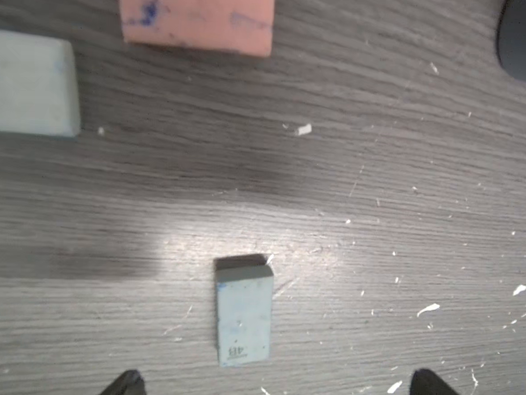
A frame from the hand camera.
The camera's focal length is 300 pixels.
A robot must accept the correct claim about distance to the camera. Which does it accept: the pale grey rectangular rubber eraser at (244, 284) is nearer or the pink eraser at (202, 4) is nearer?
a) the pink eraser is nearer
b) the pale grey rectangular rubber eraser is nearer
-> a
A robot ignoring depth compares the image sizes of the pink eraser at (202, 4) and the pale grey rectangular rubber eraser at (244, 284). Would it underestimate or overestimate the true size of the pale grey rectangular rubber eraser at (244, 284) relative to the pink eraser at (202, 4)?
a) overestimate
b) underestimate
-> b
